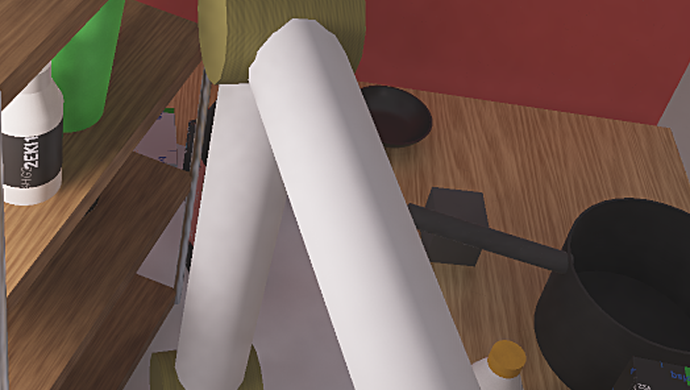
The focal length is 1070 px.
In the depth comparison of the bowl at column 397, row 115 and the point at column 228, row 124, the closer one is the point at column 228, row 124.
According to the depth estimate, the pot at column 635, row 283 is 46.5 inches from the camera.
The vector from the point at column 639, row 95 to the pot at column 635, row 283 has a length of 14.0 inches.
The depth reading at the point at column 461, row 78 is 55.7 inches.
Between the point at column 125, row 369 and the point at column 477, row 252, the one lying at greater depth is the point at column 477, row 252.
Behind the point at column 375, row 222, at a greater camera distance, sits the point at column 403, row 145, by 28.3 inches.
